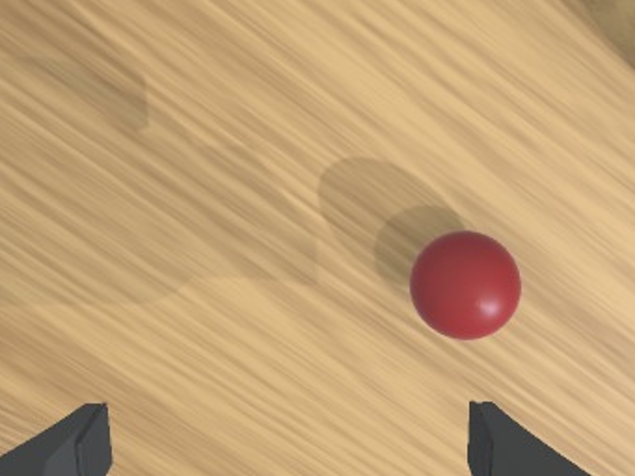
Pixel (194, 227) — depth? Round it. Say it as you would aloud.

twenty-two centimetres

The ball near (464, 285) — depth? Round it. Say it as you would aloud.

nineteen centimetres

Pixel (209, 10) — depth? Round it. Say it as you would aloud.

twenty centimetres

Pixel (518, 216) — depth? Round it. Say it as you would aloud.

twenty-two centimetres

Pixel (606, 211) — depth? Round it. Say it as you would aloud.

twenty-two centimetres

Pixel (127, 467) — depth? Round it. Say it as you would aloud.

twenty-four centimetres

depth from camera for pixel (224, 331)
Round it. Say it as you would aloud.

twenty-three centimetres

What's the depth to pixel (535, 348)? Round it. Say it as you would aloud.

twenty-three centimetres

